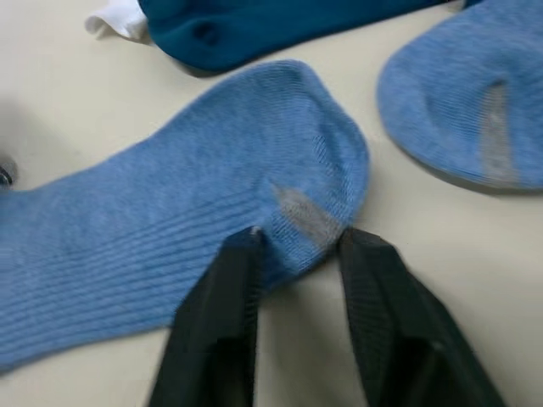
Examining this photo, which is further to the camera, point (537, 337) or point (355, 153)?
point (355, 153)

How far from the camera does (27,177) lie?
0.513ft

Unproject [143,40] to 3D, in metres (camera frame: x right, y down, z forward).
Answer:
(-0.076, -0.099, 0.198)

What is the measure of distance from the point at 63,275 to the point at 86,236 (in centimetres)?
1.5

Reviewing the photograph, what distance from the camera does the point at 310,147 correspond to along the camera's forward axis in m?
0.11

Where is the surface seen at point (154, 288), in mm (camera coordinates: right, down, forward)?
(-37, 27, 107)

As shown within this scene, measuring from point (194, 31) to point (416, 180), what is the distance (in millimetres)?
132

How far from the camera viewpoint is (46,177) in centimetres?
15.3

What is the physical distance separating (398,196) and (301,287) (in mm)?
42

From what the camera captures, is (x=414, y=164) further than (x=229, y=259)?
Yes

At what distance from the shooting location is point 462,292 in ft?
0.29

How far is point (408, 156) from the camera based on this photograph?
0.370 feet

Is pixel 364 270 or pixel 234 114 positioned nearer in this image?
pixel 364 270

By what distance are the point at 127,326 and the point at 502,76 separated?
5.81 inches

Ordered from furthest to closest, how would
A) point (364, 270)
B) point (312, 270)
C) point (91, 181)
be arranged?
point (91, 181), point (312, 270), point (364, 270)

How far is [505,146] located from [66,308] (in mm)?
151

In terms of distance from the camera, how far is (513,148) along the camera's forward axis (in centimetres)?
10.0

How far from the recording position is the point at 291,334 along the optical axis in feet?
0.30

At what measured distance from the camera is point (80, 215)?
0.13m

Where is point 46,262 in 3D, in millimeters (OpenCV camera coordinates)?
(-84, 22, 124)

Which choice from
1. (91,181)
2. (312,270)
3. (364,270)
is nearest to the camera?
(364,270)

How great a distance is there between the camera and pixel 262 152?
12.0 cm

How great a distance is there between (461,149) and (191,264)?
0.306ft
